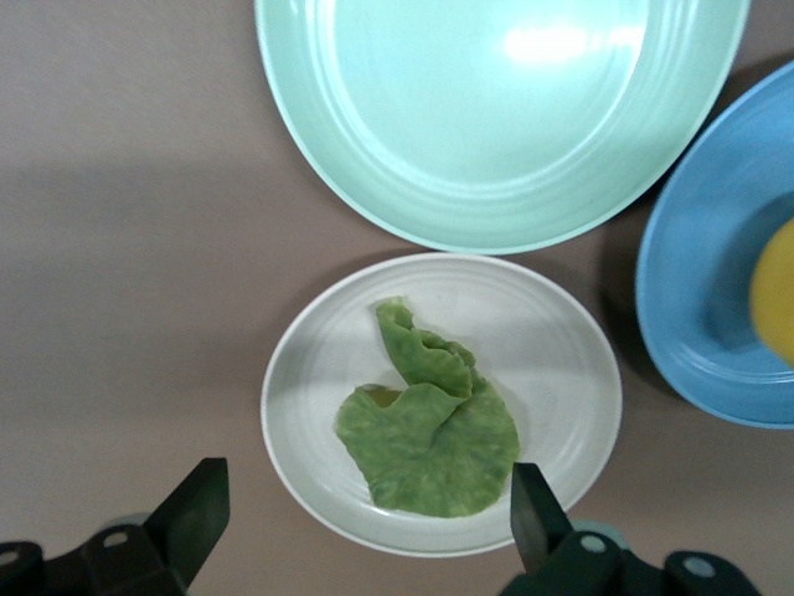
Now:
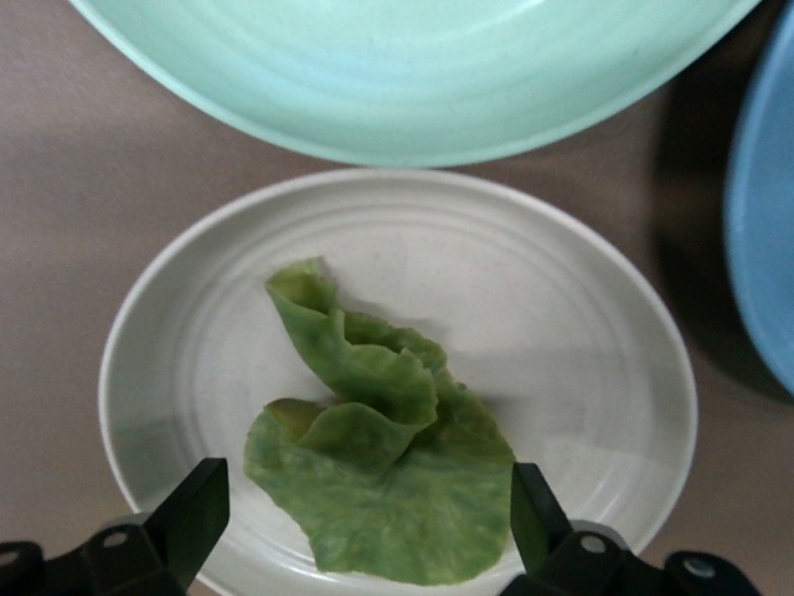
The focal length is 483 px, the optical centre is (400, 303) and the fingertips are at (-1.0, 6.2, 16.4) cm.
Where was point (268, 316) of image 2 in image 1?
[367, 329]
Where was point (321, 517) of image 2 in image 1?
[384, 466]
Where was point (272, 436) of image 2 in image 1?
[358, 408]
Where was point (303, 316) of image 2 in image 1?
[397, 330]
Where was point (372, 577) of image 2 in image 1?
[410, 513]
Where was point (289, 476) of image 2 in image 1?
[366, 436]
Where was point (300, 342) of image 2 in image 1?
[390, 346]
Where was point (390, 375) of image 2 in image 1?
[445, 369]
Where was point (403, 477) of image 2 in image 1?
[440, 438]
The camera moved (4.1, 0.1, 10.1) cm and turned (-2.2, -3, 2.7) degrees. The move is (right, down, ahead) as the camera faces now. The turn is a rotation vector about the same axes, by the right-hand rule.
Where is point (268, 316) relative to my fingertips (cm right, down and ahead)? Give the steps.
Same point in image 1: (367, 329)
Lens distortion: small
Without the rotation = (367, 329) rotated by (2.2, 3, -2.7) degrees = (393, 311)
Parallax in x = 393 - 268 = 125 px
Pixels from centre = 393 - 400 = -7 px
Depth = (focal length * move right - pixels from centre * move ahead) / parallax = (483 * 4.1 - (-7) * 10.1) / 125 = (1980.3 - (-70.7)) / 125 = 2051 / 125 = 16.4 cm
Right of the camera = (x - centre x) * depth / focal length = (268 - 400) * 16.4 / 483 = -4.5 cm
Down from the camera = (y - centre y) * depth / focal length = (316 - 303) * 16.4 / 483 = 0.4 cm
From the fingertips = (right, down, depth) - fingertips = (-4.5, 0.4, 16.4) - (-1.0, 6.2, 16.4) = (-3.5, -5.8, 0.0) cm
Between the fingers? no
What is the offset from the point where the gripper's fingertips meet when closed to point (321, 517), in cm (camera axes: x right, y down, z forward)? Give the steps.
Same point in image 1: (384, 466)
Lens distortion: small
Without the rotation = (384, 466) rotated by (2.2, 3, -2.7) degrees = (417, 446)
Parallax in x = 417 - 321 = 96 px
Pixels from centre = 417 - 400 = 17 px
Depth = (focal length * move right - pixels from centre * move ahead) / parallax = (483 * 4.1 - 17 * 10.1) / 96 = (1980.3 - 171.7) / 96 = 1808.6 / 96 = 18.8 cm
Right of the camera = (x - centre x) * depth / focal length = (321 - 400) * 18.8 / 483 = -3.1 cm
Down from the camera = (y - centre y) * depth / focal length = (517 - 303) * 18.8 / 483 = 8.3 cm
From the fingertips = (right, down, depth) - fingertips = (-3.1, 8.3, 18.8) - (-1.0, 6.2, 16.4) = (-2.1, 2.1, 2.4) cm
Between the fingers? no
